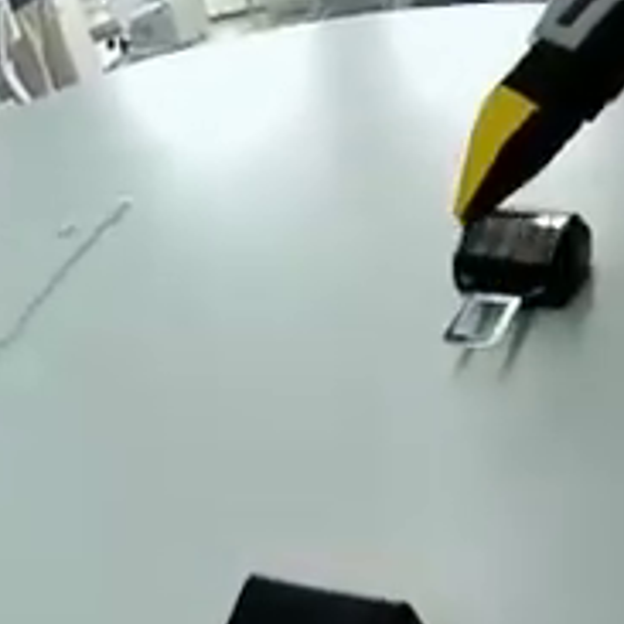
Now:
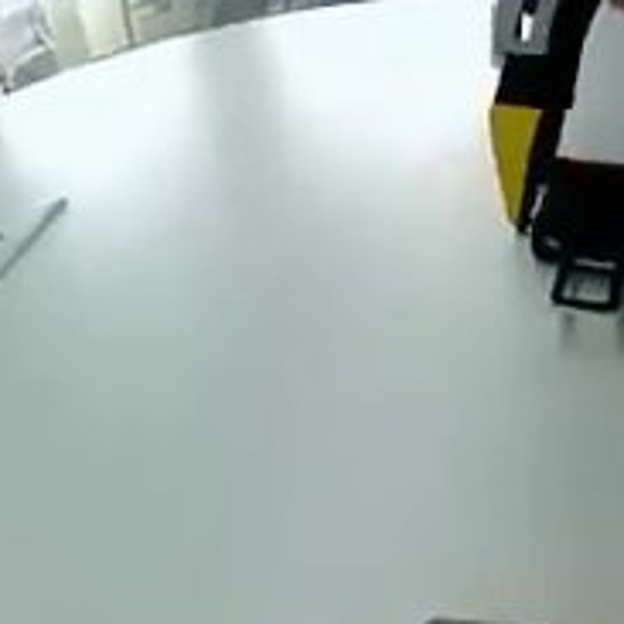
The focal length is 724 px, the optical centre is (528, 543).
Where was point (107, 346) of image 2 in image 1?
[135, 341]
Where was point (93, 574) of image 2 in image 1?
[94, 517]
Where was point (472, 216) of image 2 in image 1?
[434, 245]
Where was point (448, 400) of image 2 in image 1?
[359, 409]
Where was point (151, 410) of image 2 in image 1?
[155, 398]
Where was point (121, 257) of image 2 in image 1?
[160, 262]
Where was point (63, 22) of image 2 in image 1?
out of view
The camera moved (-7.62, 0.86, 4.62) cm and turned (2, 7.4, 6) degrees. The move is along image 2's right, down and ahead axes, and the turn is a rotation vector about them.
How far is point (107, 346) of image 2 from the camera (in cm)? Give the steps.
Same point in image 1: (135, 341)
Lens distortion: too large to triangulate
Depth: about 22.5 cm
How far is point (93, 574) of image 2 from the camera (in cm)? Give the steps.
Same point in image 1: (94, 517)
Lens distortion: too large to triangulate
Depth: about 16.7 cm
